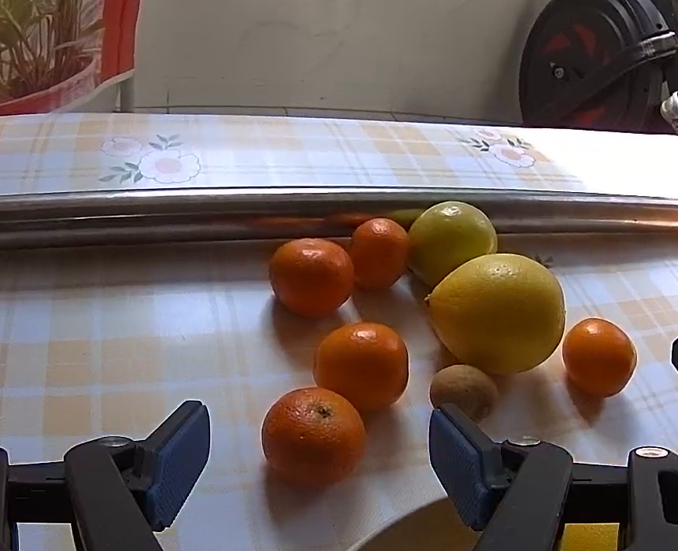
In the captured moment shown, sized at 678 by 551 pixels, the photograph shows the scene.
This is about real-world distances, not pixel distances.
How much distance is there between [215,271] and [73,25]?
81.8 cm

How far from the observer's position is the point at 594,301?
13.10 inches

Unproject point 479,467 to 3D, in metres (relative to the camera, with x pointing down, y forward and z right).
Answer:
(0.034, 0.100, 0.025)

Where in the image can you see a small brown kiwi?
(464, 390)

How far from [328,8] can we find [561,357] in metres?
1.24

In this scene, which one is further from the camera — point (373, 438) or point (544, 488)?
point (373, 438)

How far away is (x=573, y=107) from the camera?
1.23m

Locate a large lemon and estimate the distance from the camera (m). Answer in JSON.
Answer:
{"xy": [498, 313], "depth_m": 0.246}

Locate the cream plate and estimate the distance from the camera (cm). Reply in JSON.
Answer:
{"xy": [391, 545], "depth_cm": 17.4}

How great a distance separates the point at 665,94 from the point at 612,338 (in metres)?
1.04

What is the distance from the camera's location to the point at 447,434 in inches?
4.78

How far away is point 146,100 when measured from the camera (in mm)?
1324

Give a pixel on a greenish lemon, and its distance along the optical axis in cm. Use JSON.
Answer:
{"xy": [452, 242], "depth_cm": 28.7}

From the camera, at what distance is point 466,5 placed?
1387 millimetres

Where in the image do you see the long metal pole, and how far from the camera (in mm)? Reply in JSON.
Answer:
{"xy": [13, 225], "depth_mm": 254}

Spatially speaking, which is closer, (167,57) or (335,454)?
(335,454)

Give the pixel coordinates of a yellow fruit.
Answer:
(588, 545)

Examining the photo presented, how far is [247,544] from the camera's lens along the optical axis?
0.19 m

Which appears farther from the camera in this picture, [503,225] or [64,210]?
[503,225]

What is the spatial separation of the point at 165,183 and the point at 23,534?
0.22m

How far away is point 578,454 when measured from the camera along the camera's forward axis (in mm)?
246

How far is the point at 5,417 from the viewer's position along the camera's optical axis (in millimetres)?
201

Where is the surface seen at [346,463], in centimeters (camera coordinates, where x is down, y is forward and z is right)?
(6.7, 20.4, 0.3)
